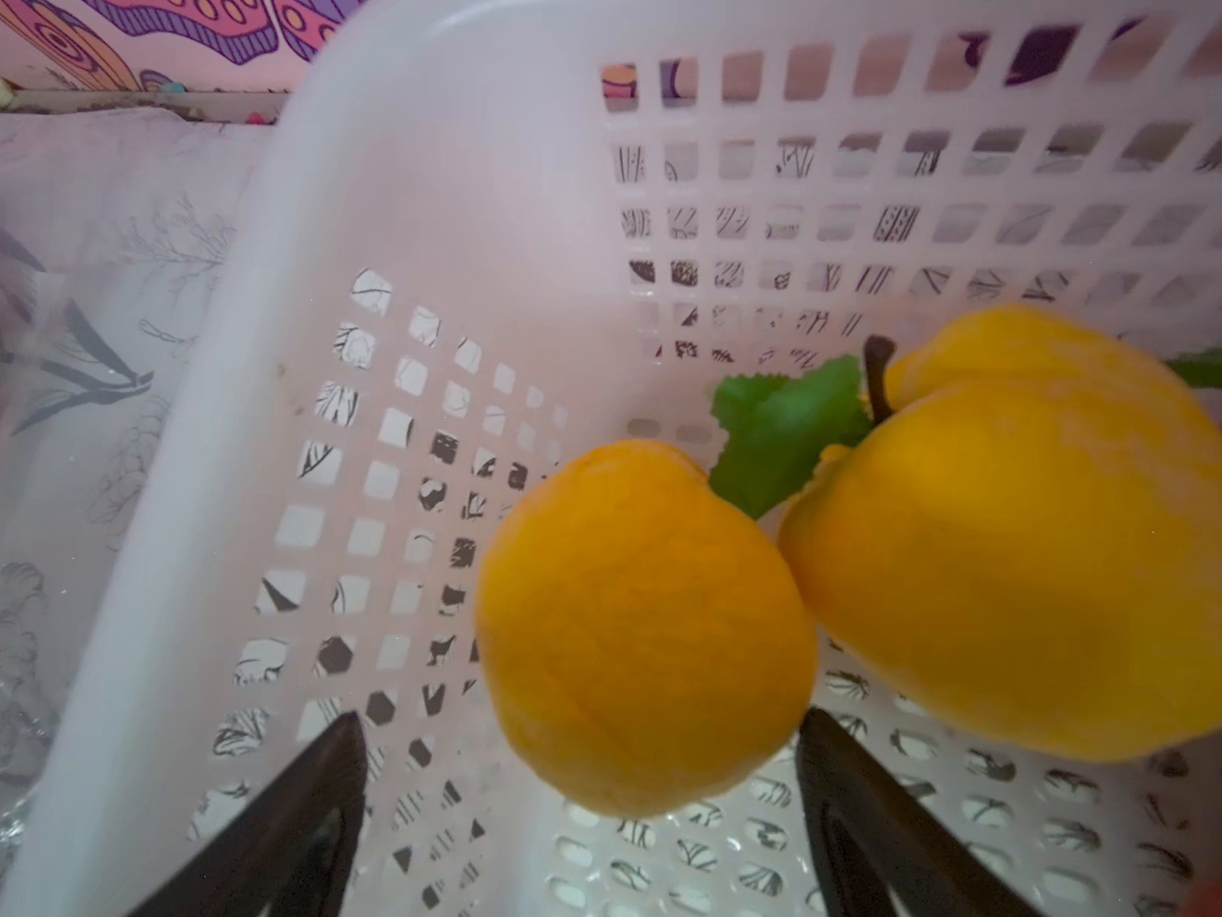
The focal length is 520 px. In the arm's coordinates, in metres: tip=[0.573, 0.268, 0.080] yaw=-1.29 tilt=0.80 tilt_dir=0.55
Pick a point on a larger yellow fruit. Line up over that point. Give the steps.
Larger yellow fruit: pixel (1032, 555)
Going straight down, the gripper lands at: (582, 744)
Error right in the image ≈ 0.071 m
Error up in the image ≈ 0.029 m
Image right, in the arm's axes = (cos(yaw), sin(yaw)) = (cos(-1.29), sin(-1.29)) = (0.277, -0.961)
Image up, in the arm's axes = (-sin(yaw), cos(yaw)) = (0.961, 0.277)
Move = error right × image right + error up × image up = 0.071 × (0.277, -0.961) + 0.029 × (0.961, 0.277) = (0.048, -0.060) m
Goal = tip + move = (0.573, 0.268) + (0.048, -0.060) = (0.621, 0.208) m
Distance to move = √(0.048² + (-0.060)²) = 0.077 m
Already lined up (within 0.02 m)? 0.077 ≥ 0.02, so no
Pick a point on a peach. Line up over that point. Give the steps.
Peach: pixel (644, 626)
Going straight down, the gripper lands at: (582, 744)
Error right in the image ≈ 0.014 m
Error up in the image ≈ 0.020 m
Image right, in the arm's axes = (cos(yaw), sin(yaw)) = (cos(-1.29), sin(-1.29)) = (0.277, -0.961)
Image up, in the arm's axes = (-sin(yaw), cos(yaw)) = (0.961, 0.277)
Move = error right × image right + error up × image up = 0.014 × (0.277, -0.961) + 0.020 × (0.961, 0.277) = (0.023, -0.008) m
Goal = tip + move = (0.573, 0.268) + (0.023, -0.008) = (0.596, 0.260) m
Distance to move = √(0.023² + (-0.008)²) = 0.024 m
Already lined up (within 0.02 m)? 0.024 ≥ 0.02, so no
